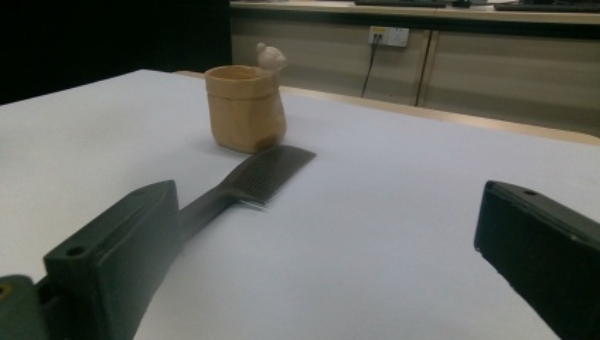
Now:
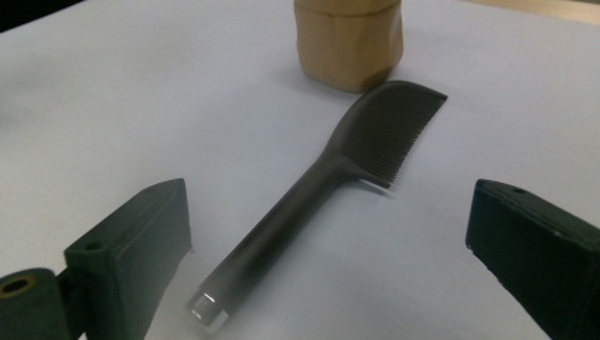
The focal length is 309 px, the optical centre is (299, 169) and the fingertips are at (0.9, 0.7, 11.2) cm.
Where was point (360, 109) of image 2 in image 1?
[251, 161]
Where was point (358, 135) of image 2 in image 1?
[247, 174]
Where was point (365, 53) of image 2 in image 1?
[255, 123]
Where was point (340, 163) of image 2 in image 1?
[231, 191]
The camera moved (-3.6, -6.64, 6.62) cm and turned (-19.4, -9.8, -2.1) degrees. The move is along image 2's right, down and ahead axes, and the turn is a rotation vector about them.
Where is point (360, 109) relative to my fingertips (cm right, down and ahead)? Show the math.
Same point in image 1: (251, 161)
Lens distortion: small
Corrected for the turn = (251, 161) rotated by (19.4, 9.8, 2.1) degrees = (306, 51)
Parallax in y = 51 − 109 = -58 px
Pixels from centre = 51 − 169 = -118 px
Depth = (focal length × move down − pixels from centre × move ahead) ÷ parallax = (309 × (-6.64) − (-118) × 6.62) ÷ (-58) = (-2051.76 − (-781.16)) ÷ (-58) = -1270.6 ÷ (-58) = 21.9 cm
Right of the camera = (x − centre x) × depth ÷ focal length = (360 − 299) × 21.9 ÷ 309 = 4.3 cm
Down from the camera = (y − centre y) × depth ÷ focal length = (109 − 169) × 21.9 ÷ 309 = -4.3 cm
From the fingertips = (right, down, depth) − fingertips = (4.3, -4.3, 21.9) − (0.9, 0.7, 11.2) = (3.4, -5.0, 10.7) cm
Is that point where the fingertips would close? no
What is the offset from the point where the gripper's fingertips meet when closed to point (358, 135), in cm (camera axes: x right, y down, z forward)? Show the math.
Same point in image 1: (247, 174)
Lens distortion: small
Corrected for the turn = (247, 174) rotated by (19.4, 9.8, 2.1) degrees = (301, 65)
Parallax in y = 65 − 135 = -70 px
Pixels from centre = 65 − 169 = -104 px
Depth = (focal length × move down − pixels from centre × move ahead) ÷ parallax = (309 × (-6.64) − (-104) × 6.62) ÷ (-70) = (-2051.76 − (-688.48)) ÷ (-70) = -1363.28 ÷ (-70) = 19.5 cm
Right of the camera = (x − centre x) × depth ÷ focal length = (358 − 299) × 19.5 ÷ 309 = 3.7 cm
Down from the camera = (y − centre y) × depth ÷ focal length = (135 − 169) × 19.5 ÷ 309 = -2.1 cm
From the fingertips = (right, down, depth) − fingertips = (3.7, -2.1, 19.5) − (0.9, 0.7, 11.2) = (2.8, -2.8, 8.3) cm
Is that point where the fingertips would close? no
